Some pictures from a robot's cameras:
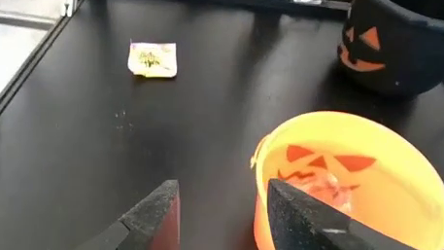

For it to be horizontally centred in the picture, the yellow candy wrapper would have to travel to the right.
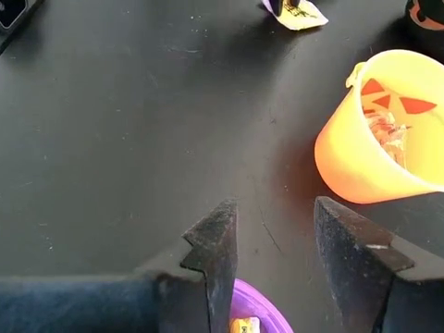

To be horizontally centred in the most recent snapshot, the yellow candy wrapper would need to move left.
